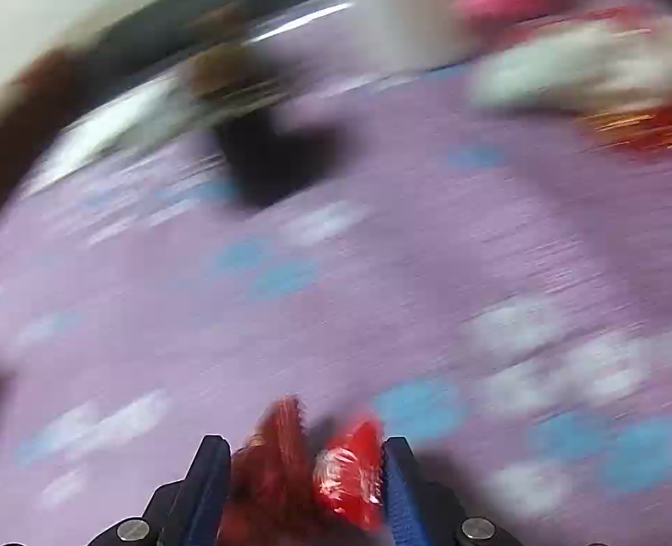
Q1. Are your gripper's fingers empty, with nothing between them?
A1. No, red items are between them.

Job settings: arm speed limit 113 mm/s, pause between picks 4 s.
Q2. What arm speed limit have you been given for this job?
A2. My arm speed limit is 113 mm/s.

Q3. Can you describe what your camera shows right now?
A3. My gripper's two fingers are around shiny red wrapped items above a purple cloth with blue and white spots, with other blurred objects in the background.

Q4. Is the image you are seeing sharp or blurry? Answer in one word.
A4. Blurry

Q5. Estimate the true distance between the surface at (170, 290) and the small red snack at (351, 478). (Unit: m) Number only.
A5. 0.156

